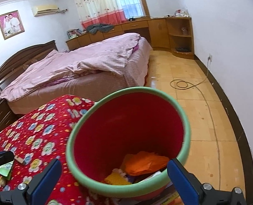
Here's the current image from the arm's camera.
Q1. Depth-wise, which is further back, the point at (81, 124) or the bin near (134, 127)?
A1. the bin near (134, 127)

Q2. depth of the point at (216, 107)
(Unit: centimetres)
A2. 100.5 centimetres

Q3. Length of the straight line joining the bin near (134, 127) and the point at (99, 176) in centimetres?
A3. 16.7 centimetres

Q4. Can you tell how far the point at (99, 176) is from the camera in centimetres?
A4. 28.3 centimetres

